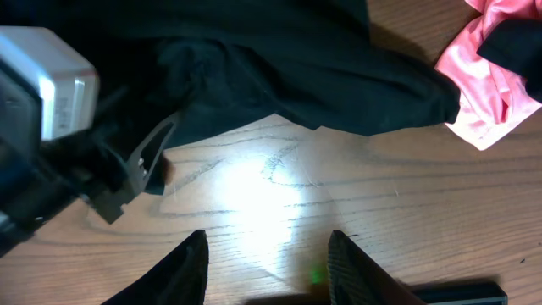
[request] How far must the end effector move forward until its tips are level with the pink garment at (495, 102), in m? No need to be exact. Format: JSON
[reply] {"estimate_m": 0.15}
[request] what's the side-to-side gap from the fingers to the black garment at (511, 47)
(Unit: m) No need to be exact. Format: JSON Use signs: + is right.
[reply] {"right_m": 0.18}
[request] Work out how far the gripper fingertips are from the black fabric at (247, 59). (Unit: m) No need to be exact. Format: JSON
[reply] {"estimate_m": 0.17}
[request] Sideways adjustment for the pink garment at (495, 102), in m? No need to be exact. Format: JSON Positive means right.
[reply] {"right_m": 0.19}
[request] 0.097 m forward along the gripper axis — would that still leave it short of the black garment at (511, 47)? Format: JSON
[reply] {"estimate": true}
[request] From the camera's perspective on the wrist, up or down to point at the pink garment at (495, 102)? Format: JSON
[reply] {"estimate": "up"}
